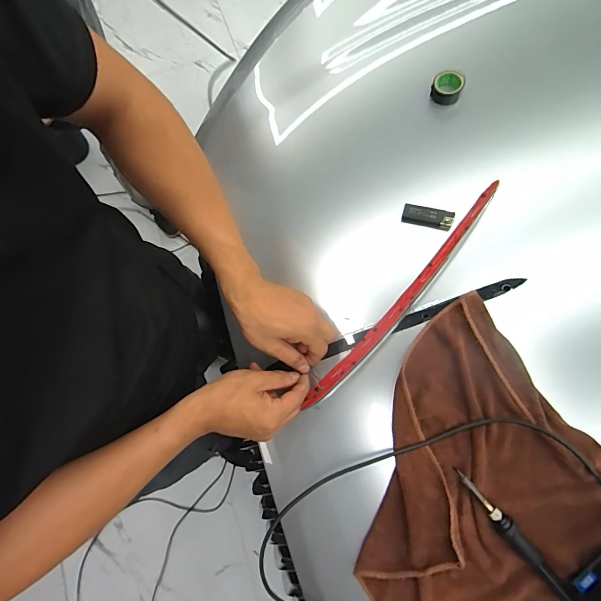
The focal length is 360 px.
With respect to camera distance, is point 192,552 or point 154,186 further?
point 192,552

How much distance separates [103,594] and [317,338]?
1.430 metres

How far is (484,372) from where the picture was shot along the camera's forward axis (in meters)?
0.437

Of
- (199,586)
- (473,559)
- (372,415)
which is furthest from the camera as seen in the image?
(199,586)

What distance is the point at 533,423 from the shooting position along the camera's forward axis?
0.408m

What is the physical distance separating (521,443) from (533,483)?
0.043 metres

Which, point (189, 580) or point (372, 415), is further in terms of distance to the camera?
point (189, 580)

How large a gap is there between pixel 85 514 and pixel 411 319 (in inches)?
16.22

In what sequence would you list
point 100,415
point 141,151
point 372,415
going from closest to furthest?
point 100,415
point 141,151
point 372,415

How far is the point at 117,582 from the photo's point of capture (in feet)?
4.106

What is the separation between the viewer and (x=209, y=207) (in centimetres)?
38.9

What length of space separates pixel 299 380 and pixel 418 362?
0.153m

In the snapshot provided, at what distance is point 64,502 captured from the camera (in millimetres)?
327

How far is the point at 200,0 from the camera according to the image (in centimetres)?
195.2

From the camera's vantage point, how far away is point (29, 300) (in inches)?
10.45

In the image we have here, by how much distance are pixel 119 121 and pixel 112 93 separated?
0.023 meters

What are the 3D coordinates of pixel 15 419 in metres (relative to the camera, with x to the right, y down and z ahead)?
(-0.206, 0.086, 0.260)

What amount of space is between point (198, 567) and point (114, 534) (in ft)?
1.083

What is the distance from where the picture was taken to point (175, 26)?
1.883 meters

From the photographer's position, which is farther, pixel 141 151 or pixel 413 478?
pixel 413 478

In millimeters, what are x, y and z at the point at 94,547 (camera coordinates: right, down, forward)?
(-735, 881, 1287)

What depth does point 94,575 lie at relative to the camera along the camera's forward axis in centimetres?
125.6

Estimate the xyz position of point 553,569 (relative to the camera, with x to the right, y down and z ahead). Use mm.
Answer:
(270, 288, 386)
